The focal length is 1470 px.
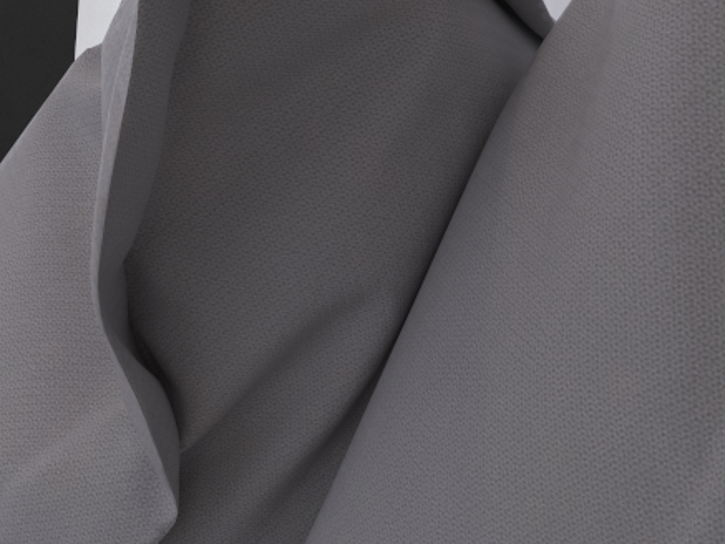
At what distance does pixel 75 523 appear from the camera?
2.10 feet

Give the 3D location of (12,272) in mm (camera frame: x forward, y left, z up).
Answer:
(701, 165, -1)

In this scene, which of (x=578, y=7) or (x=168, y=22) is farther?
(x=578, y=7)

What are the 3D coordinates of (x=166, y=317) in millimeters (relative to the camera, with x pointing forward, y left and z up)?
(625, 83, -19)

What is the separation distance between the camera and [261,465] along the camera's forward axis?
649 mm

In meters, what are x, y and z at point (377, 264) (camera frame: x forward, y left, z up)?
(0.62, -0.01, 0.00)

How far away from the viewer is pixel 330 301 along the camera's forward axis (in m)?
0.62

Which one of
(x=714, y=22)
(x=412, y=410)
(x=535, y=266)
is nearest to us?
(x=714, y=22)

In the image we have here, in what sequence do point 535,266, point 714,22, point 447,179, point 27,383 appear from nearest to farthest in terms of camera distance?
point 714,22
point 535,266
point 447,179
point 27,383

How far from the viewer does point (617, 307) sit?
502mm

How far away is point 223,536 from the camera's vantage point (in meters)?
0.66

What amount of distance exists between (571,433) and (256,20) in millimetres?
200

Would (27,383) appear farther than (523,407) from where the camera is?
Yes

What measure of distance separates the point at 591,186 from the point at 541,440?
92 mm

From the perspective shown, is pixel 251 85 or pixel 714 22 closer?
pixel 714 22

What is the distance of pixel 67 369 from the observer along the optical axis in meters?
0.67

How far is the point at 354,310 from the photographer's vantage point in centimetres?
63

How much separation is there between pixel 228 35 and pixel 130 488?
20 centimetres

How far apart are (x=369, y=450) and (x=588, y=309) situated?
134 mm

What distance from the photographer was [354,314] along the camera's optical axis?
24.9 inches

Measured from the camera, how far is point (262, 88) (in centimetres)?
60

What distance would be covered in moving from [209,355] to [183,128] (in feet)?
0.31

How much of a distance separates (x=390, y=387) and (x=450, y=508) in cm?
7
